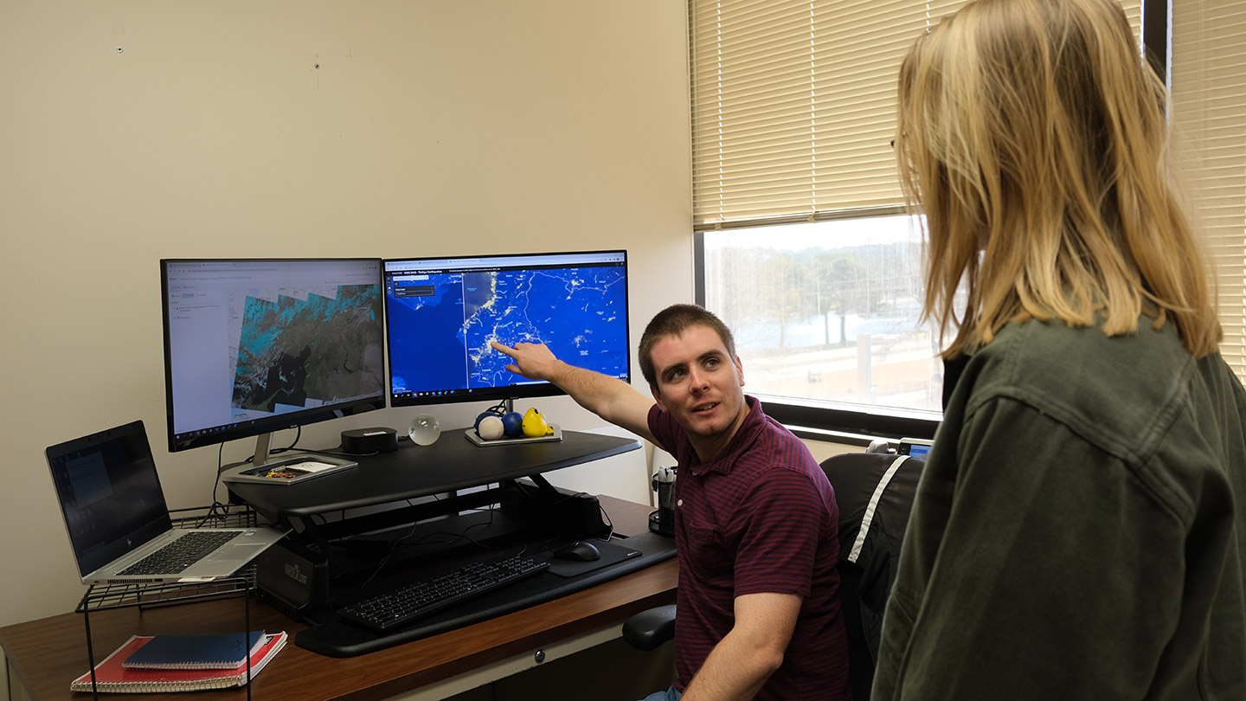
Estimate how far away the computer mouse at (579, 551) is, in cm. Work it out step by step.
Edge pixels: (554, 551), (599, 551)
Real span ≈ 10.3 cm
Apparent span = 599 − 554 = 45 px
Focal length ≈ 840 px
Depth = focal length × real span / apparent span = 840 × 10.3 / 45 = 192.3 cm
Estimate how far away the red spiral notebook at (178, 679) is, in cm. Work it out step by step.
Edge pixels: (70, 689), (286, 634)
Real span ≈ 36.3 cm
Apparent span = √((286 − 70)² + (689 − 634)²) = 223 px
Depth = focal length × real span / apparent span = 840 × 36.3 / 223 = 136.7 cm
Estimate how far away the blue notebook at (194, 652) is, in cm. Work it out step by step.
Edge pixels: (129, 656), (256, 650)
Real span ≈ 21.5 cm
Apparent span = √((256 − 129)² + (656 − 650)²) = 127 px
Depth = focal length × real span / apparent span = 840 × 21.5 / 127 = 142.2 cm
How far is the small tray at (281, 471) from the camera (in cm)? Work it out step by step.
Edge pixels: (221, 477), (357, 464)
Real span ≈ 29.3 cm
Apparent span = √((357 − 221)² + (477 − 464)²) = 137 px
Depth = focal length × real span / apparent span = 840 × 29.3 / 137 = 179.6 cm
